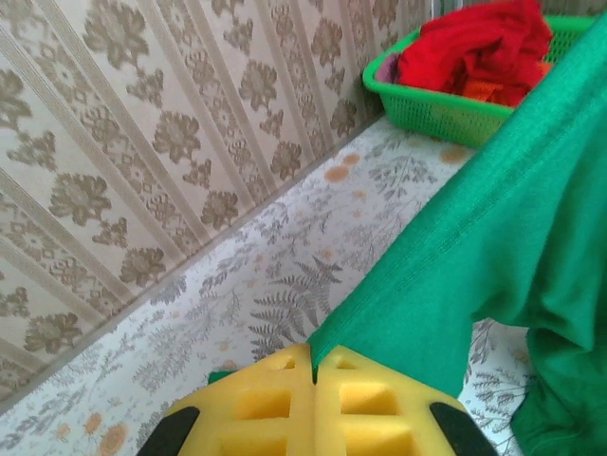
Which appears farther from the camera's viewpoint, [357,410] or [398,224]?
[398,224]

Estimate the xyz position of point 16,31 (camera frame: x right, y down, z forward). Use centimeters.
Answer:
(-27.5, -18.6, 34.8)

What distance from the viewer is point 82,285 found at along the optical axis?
49.2cm

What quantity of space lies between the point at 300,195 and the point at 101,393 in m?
0.377

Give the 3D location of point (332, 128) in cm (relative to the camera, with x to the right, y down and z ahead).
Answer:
(4.6, -17.9, 66.4)

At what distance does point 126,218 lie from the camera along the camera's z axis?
0.493 m

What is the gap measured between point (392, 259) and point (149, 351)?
1.505 feet

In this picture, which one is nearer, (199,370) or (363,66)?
(199,370)

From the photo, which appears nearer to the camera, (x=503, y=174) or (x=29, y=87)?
(x=503, y=174)

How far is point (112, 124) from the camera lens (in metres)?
0.434

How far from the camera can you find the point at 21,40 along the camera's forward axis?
0.352m

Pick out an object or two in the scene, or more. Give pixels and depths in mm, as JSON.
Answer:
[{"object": "green hem", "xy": [456, 207], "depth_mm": 82}]

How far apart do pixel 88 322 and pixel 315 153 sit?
1.459 feet

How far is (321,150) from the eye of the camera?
0.668 meters

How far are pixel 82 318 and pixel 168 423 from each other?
54.6 centimetres

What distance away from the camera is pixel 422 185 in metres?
0.536

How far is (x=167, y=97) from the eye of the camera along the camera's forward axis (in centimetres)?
46.1

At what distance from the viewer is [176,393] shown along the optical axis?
16.19 inches
